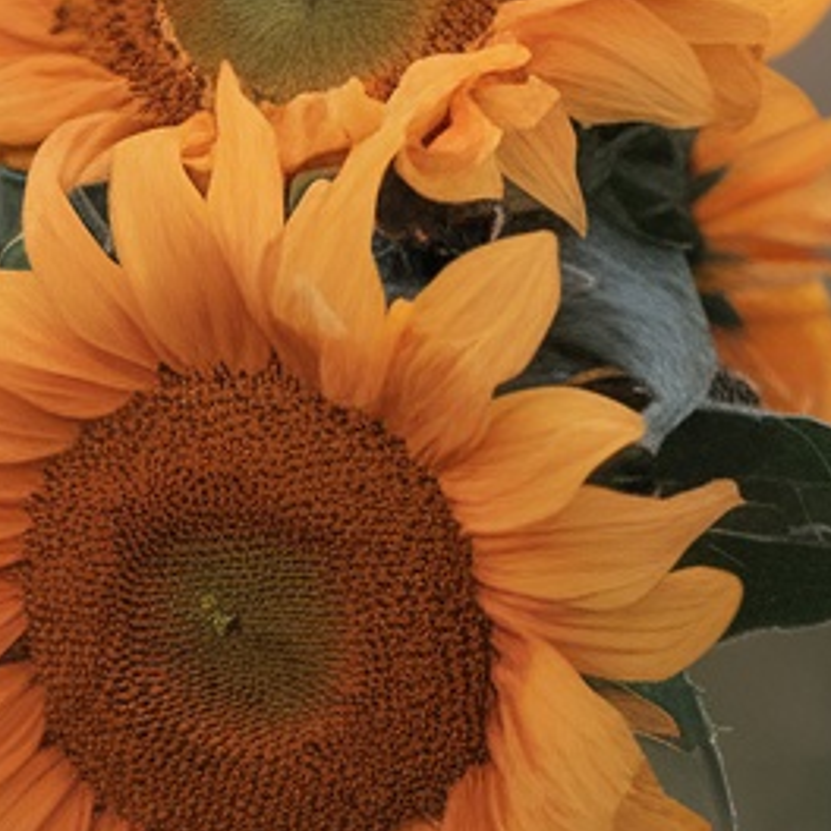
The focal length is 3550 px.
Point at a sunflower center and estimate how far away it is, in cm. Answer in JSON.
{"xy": [256, 621], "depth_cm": 55.8}
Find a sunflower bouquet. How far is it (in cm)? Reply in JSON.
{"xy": [180, 448], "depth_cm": 56.4}
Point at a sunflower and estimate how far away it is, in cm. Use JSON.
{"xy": [243, 618], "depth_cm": 55.8}
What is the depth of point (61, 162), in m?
0.57
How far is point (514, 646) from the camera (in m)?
0.55
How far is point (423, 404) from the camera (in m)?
0.54
